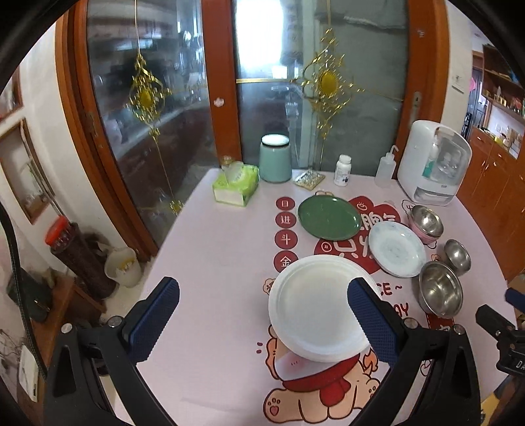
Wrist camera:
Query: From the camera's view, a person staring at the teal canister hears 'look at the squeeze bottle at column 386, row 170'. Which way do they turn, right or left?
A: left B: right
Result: B
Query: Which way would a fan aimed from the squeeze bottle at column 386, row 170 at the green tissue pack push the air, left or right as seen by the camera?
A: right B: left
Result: B
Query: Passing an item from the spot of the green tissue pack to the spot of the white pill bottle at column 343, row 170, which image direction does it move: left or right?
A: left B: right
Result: B
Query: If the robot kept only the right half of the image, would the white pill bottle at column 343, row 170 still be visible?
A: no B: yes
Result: B
